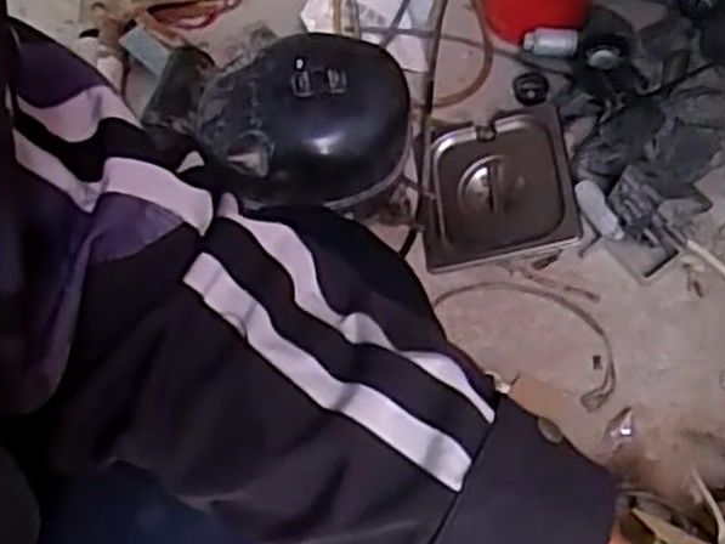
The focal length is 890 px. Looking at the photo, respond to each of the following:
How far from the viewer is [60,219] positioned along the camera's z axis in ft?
0.93

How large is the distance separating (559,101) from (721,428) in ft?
1.23

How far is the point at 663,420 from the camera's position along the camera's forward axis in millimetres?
795

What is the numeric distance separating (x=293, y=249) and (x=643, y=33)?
2.607ft

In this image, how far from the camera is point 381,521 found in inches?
11.12

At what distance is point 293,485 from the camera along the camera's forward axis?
296 millimetres

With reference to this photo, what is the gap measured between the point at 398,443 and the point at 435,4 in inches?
32.09

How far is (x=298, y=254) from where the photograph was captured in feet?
1.05

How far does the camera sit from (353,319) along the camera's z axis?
31.7cm

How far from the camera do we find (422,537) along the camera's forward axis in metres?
0.28

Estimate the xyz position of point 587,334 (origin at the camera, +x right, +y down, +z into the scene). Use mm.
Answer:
(214, 60, 837)

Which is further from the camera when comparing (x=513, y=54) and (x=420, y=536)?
(x=513, y=54)

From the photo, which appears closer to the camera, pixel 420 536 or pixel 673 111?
pixel 420 536

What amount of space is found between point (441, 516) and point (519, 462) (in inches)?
1.24

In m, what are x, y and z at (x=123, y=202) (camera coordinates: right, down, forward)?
(-0.073, -0.021, 0.281)

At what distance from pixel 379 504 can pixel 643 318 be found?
0.62 m

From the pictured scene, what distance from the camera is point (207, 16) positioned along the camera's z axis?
3.411 feet

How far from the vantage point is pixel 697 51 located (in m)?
0.95

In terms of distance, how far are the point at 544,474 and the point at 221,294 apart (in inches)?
4.84

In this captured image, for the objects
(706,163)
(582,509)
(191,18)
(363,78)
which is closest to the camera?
(582,509)

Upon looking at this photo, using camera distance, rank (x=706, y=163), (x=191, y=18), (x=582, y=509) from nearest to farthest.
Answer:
(x=582, y=509)
(x=706, y=163)
(x=191, y=18)

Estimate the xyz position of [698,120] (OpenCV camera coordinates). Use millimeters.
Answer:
(361, -163, 936)

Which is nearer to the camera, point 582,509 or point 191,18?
point 582,509
